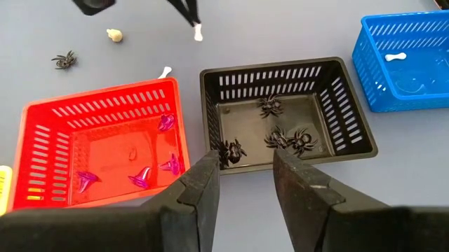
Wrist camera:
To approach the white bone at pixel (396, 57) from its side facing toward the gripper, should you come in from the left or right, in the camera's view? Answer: Left
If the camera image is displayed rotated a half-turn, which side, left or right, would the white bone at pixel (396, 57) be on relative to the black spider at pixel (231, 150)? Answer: Left
